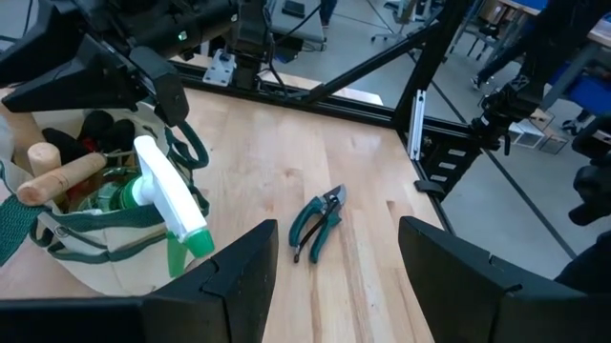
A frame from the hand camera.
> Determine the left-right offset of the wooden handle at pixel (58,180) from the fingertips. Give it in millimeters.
173mm to the left
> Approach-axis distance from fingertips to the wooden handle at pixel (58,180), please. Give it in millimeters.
89mm
